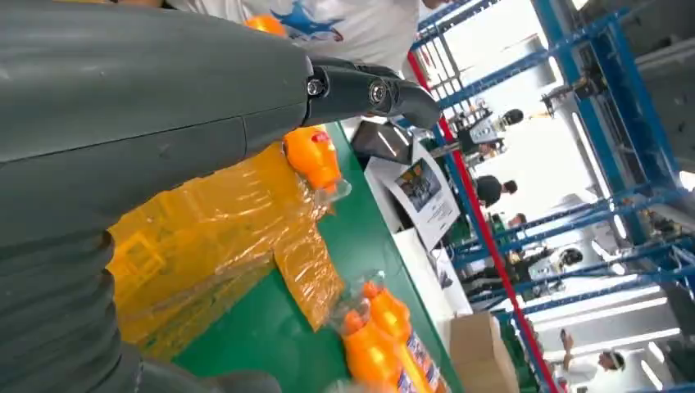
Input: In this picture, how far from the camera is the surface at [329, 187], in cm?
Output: 50.5 cm
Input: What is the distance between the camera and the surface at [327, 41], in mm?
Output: 744 mm
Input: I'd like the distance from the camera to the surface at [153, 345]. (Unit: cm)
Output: 25.0 cm
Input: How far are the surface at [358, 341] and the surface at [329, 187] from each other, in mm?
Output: 211 mm
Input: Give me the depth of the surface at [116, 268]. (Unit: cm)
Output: 24.6 cm
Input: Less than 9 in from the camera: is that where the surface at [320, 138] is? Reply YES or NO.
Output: NO
